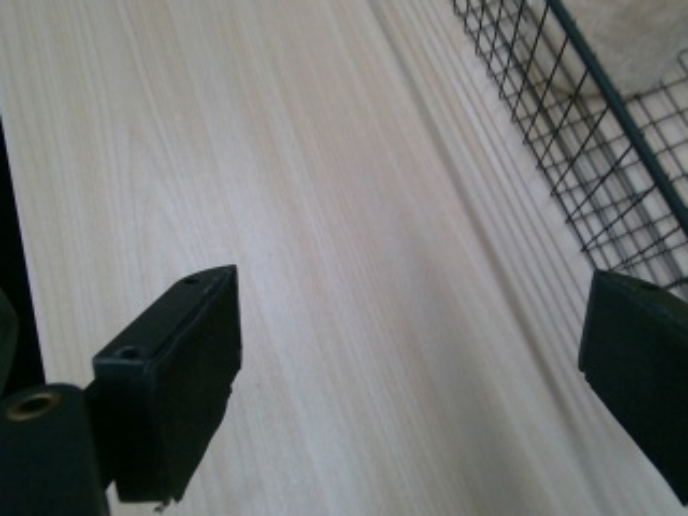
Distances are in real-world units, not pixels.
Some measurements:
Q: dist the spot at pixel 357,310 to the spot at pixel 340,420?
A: 4.6 cm
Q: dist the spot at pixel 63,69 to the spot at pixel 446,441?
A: 27.6 cm
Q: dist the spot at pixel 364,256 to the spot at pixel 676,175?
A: 13.8 cm
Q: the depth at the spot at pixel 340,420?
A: 19.5 cm
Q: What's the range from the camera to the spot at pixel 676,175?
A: 19.2 cm
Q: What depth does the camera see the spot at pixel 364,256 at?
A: 21.0 cm
